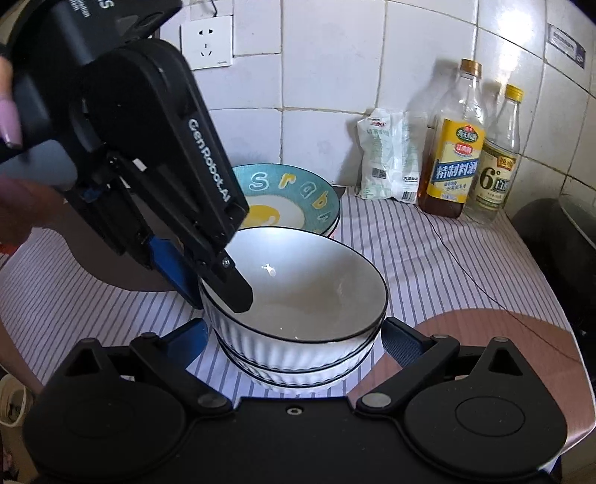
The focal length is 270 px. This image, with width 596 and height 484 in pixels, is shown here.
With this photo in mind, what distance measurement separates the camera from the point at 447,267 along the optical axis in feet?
1.05

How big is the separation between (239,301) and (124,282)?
22.2 cm

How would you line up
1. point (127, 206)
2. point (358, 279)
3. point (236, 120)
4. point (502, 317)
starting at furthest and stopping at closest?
point (236, 120)
point (502, 317)
point (358, 279)
point (127, 206)

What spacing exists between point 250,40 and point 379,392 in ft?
1.55

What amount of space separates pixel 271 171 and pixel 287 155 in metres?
0.08

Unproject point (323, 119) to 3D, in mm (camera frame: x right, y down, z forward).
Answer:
(48, -224, 415)

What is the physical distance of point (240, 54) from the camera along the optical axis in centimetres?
35.4

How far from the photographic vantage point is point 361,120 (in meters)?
0.39

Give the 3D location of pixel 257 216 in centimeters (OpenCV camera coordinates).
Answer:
(-4.6, -5.0, 34.8)

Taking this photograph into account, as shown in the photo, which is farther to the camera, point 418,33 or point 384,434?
point 418,33

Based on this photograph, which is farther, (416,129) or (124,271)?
(416,129)

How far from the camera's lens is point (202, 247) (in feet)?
0.37

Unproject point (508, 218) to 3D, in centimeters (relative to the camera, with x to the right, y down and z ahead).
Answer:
(42.3, -7.2, 42.1)

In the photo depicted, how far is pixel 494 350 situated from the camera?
69 millimetres

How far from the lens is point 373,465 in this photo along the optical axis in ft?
0.12

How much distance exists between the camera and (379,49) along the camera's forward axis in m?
0.32

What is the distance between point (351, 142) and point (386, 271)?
0.789 ft

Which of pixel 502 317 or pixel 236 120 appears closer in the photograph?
pixel 502 317

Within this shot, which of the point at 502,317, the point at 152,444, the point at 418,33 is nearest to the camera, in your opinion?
the point at 152,444

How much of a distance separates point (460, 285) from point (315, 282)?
0.722 feet

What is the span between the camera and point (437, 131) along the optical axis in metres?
0.36

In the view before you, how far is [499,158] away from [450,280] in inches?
8.92

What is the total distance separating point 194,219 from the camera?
4.21 inches
